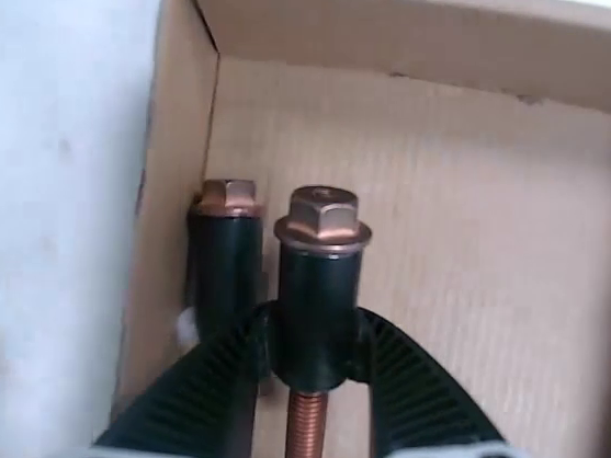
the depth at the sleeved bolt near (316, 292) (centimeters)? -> roughly 10.9 centimeters
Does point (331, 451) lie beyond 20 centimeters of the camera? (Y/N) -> N
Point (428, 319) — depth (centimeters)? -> roughly 14.2 centimeters
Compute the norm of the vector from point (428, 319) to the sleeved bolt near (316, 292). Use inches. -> roughly 1.9 inches
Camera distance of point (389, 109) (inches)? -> roughly 5.5 inches
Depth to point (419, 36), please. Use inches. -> roughly 4.3 inches
